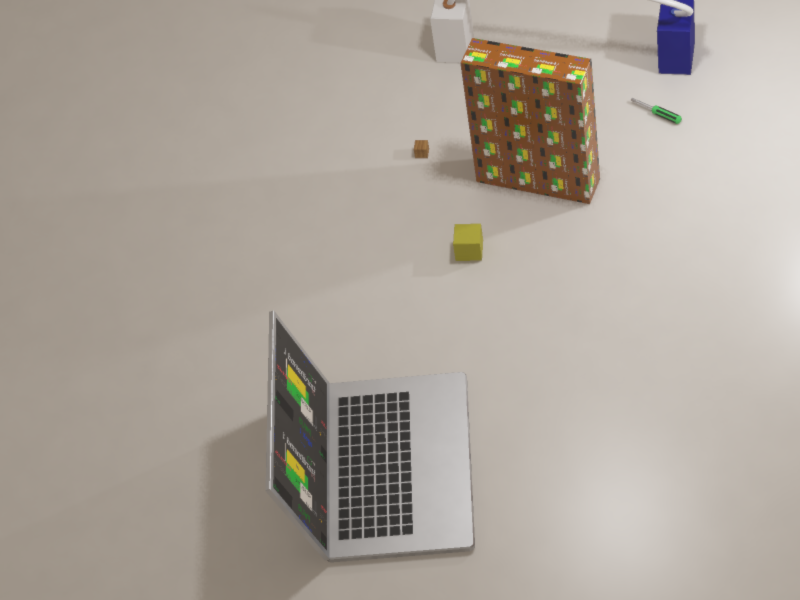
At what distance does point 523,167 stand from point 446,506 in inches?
25.22

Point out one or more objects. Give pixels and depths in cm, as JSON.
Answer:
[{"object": "laptop", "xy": [368, 458], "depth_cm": 348.5}, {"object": "cube", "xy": [421, 148], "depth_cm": 386.3}]

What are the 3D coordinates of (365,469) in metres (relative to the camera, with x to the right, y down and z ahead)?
(-0.052, 0.257, 3.473)

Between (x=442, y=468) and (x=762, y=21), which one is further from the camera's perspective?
(x=762, y=21)

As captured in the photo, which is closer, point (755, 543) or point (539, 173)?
point (755, 543)

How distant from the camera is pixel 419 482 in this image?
344.8cm

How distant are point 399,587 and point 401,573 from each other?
24mm

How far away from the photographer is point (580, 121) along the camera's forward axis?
3.619 meters

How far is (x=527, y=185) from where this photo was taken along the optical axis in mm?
3789

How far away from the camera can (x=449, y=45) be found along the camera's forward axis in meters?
3.979

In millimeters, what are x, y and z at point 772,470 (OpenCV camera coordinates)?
(553, 253, 3402)

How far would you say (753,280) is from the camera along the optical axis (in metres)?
3.631

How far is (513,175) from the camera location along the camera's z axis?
3.782m

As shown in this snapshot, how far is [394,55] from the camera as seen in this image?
4041 mm

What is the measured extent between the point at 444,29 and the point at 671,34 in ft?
1.286

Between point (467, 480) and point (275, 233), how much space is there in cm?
61.5

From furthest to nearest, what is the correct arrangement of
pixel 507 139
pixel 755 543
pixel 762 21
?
pixel 762 21 > pixel 507 139 > pixel 755 543

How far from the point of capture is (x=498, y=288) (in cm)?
368.2
